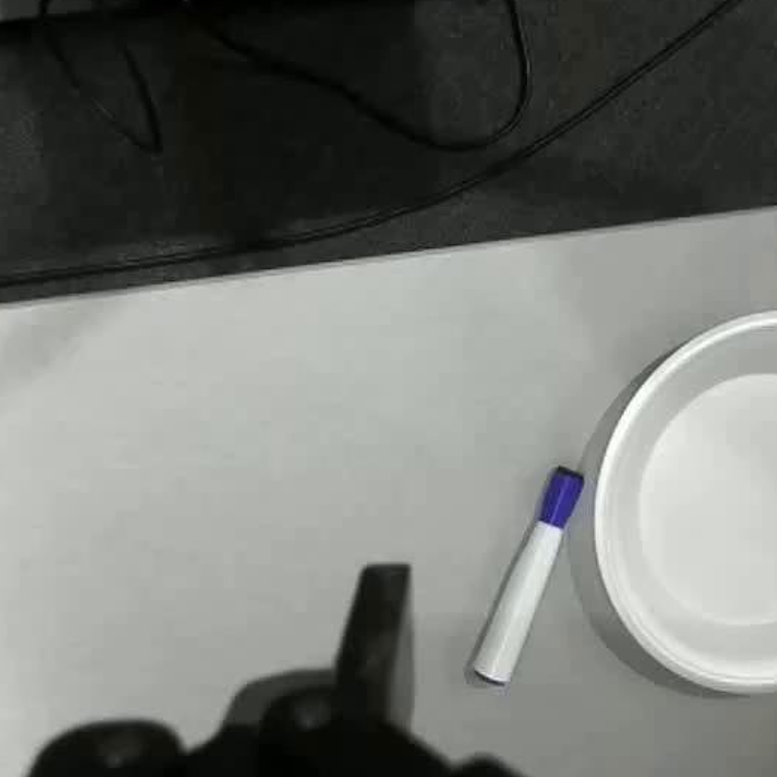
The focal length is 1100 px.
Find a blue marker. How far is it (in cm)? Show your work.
Position in the image: (509, 623)
Endpoints: (487, 680), (571, 470)
Apparent size = √((571 − 487)² + (680 − 470)²) = 226 px
Physical size ≈ 12.9 cm
Distance = focal length × physical size ÷ apparent size = 1100 × 12.9 ÷ 226 = 62.8 cm
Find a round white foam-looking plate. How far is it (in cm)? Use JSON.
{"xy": [768, 499], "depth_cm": 66.5}
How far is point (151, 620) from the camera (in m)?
0.586
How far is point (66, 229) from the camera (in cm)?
121.3
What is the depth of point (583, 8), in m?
1.319
